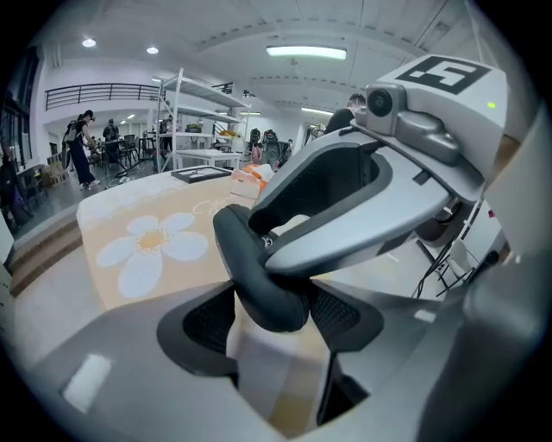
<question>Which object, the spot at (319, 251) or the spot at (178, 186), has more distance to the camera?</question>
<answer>spot at (178, 186)</answer>
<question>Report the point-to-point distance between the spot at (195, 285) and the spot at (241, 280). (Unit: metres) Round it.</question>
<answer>0.09</answer>
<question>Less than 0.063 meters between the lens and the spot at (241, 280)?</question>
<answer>no</answer>
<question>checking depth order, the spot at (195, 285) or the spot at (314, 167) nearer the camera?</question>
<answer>spot at (314, 167)</answer>
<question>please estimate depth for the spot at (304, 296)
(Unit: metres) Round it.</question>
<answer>0.06</answer>
